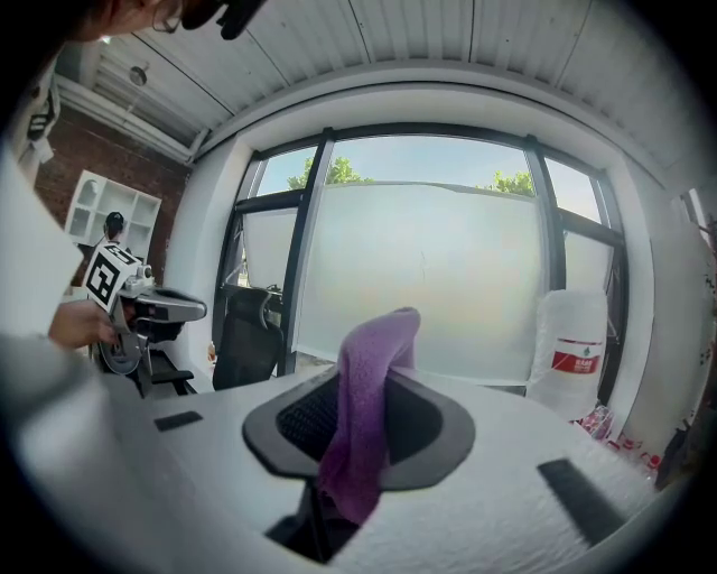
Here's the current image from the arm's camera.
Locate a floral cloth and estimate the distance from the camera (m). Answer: No floral cloth in view
